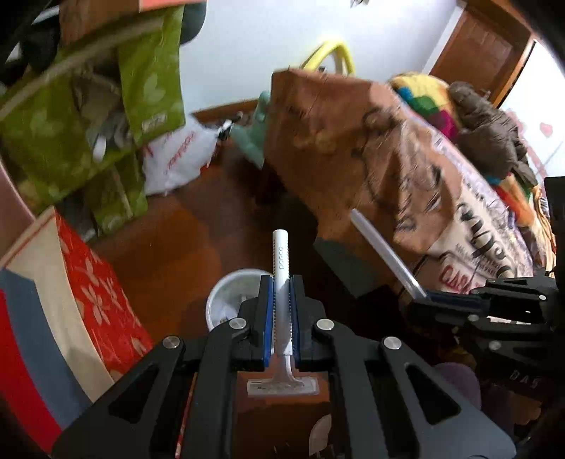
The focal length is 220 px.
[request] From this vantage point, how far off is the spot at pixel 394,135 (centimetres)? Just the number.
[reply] 29.9
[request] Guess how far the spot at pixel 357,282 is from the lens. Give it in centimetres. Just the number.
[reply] 63.9
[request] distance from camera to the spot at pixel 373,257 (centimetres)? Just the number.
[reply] 40.4
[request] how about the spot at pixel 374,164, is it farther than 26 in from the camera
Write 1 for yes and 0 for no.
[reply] 0
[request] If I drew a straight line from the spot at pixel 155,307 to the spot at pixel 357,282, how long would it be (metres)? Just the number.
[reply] 0.613
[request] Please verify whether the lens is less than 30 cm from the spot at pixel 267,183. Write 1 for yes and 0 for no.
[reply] 0
